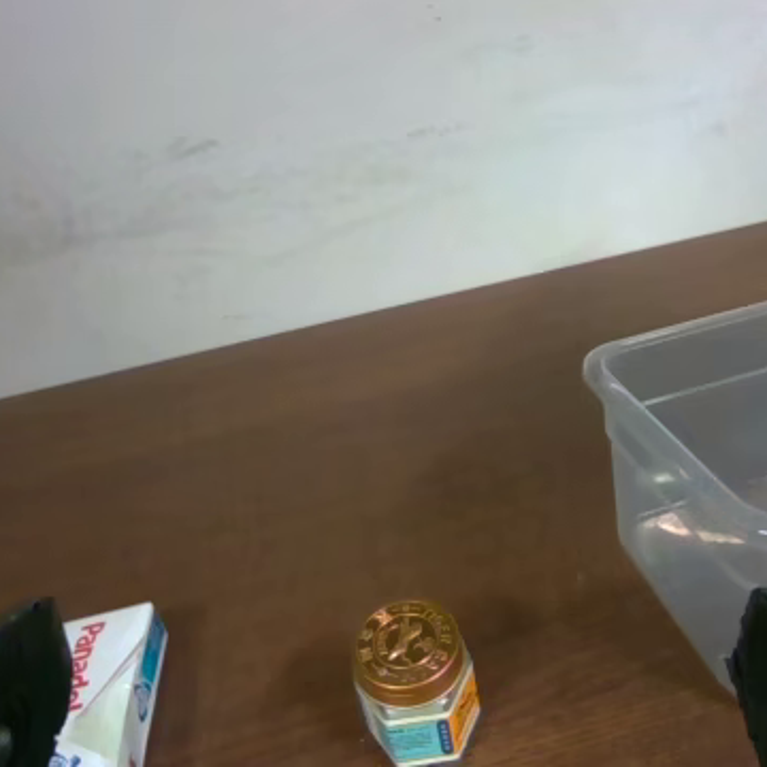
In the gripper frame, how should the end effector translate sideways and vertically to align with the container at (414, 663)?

Right 2 millimetres; down 117 millimetres.

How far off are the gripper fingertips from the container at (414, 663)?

154 millimetres.

